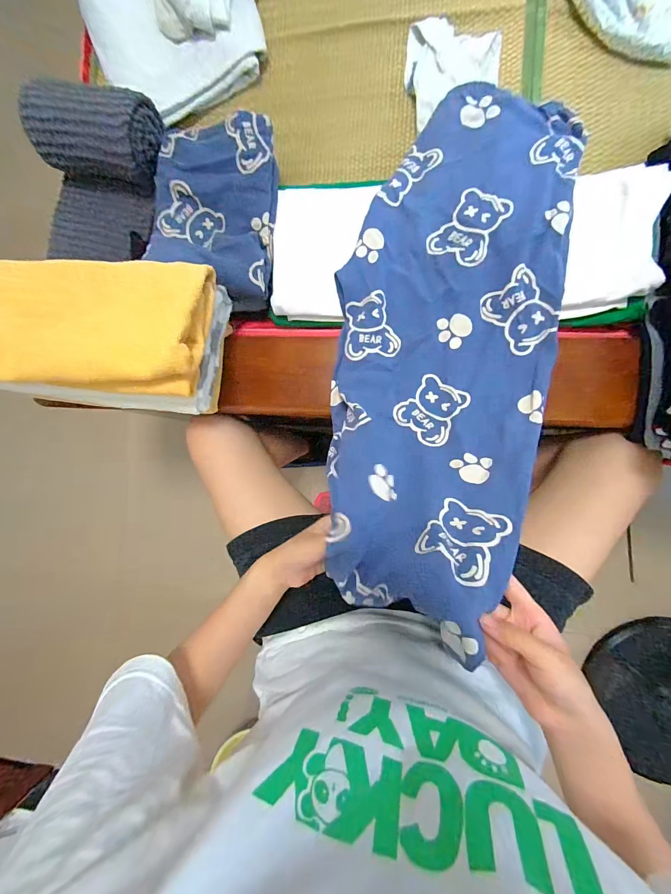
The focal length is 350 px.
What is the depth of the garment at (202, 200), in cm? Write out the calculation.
Edges: (249, 111), (234, 311)
True span: about 29.4 cm
Span in pixels = sqrt((249 - 234)^2 + (311 - 111)^2) = 201 px
Distance = focal length * true span / span in pixels = 350 * 29.4 / 201 = 51.2 cm
